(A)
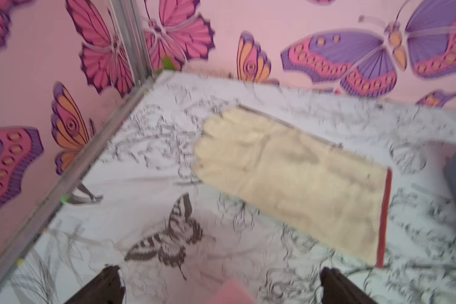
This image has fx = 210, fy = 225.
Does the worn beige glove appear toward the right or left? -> right
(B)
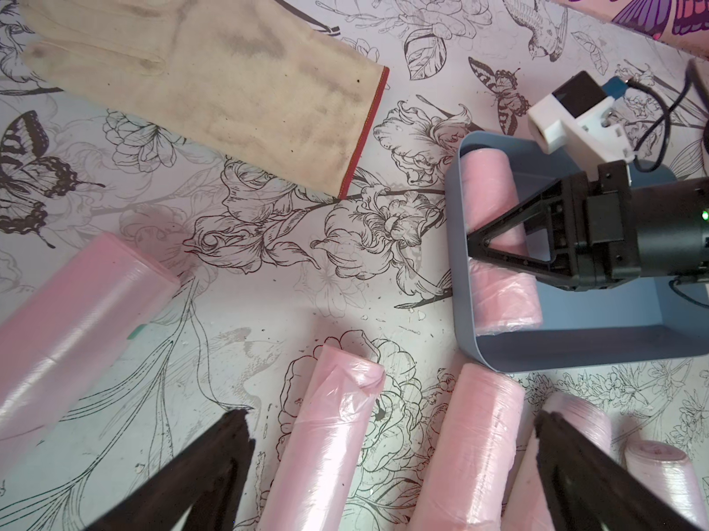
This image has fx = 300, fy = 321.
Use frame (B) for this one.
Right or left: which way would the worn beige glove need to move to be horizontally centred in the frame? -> right
